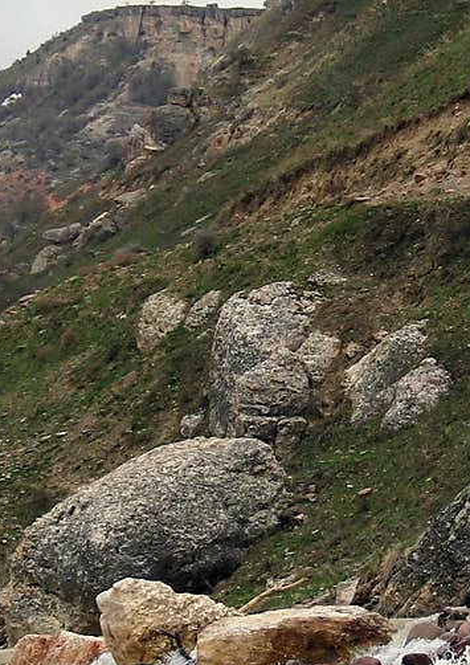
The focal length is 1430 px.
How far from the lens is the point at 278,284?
30.0 m

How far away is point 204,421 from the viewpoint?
28.6 metres

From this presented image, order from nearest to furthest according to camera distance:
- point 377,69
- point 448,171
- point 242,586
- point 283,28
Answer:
point 242,586 → point 448,171 → point 377,69 → point 283,28

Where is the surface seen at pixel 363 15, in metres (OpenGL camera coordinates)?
(6.04, 15.00, -66.76)

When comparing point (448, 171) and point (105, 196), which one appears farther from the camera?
point (105, 196)

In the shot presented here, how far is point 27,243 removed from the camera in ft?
225

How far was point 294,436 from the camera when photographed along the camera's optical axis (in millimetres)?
26286

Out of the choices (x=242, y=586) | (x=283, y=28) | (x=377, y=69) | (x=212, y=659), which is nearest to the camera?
(x=212, y=659)

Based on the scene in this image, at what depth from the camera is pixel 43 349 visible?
35.9 meters

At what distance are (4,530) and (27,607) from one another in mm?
4002

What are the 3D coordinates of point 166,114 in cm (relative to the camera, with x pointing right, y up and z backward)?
(-335, 1057, -6940)

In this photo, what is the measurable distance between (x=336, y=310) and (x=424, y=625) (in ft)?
43.5

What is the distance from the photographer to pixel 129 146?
78.6m

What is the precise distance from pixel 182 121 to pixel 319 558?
48848 millimetres

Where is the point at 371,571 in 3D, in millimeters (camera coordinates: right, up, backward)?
(1940, -3375, -20539)

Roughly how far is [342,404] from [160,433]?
4.74 m

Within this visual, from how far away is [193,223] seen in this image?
4738 centimetres

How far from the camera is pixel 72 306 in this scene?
37553mm

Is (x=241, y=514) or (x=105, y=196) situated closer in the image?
(x=241, y=514)

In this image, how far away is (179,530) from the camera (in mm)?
23966

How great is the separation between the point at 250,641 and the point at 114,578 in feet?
27.6

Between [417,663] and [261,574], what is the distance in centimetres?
888
